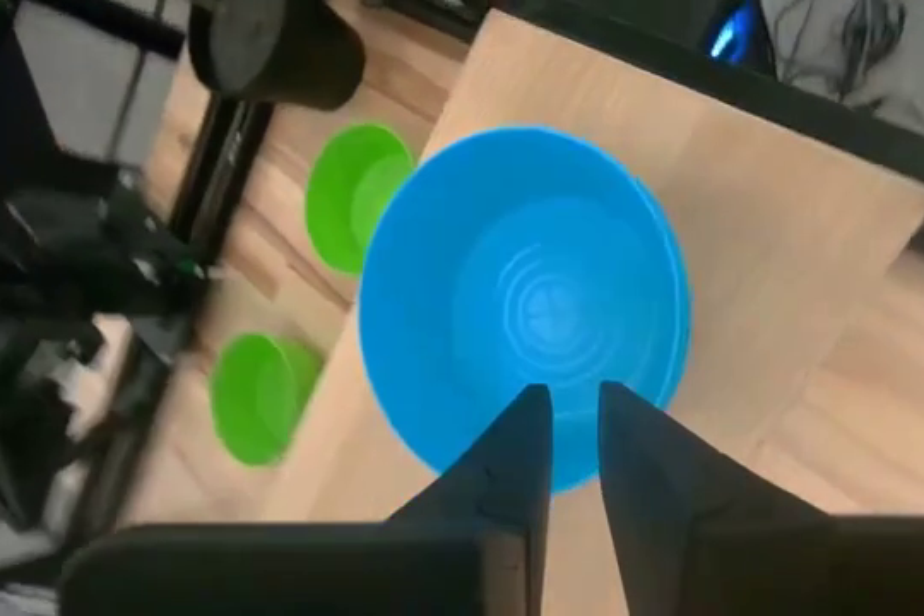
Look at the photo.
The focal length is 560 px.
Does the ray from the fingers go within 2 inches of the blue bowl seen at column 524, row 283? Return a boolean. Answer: true
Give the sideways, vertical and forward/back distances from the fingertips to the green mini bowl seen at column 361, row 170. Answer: left 5.7 inches; up 0.2 inches; forward 14.8 inches
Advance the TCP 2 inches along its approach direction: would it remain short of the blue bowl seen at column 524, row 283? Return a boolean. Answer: true
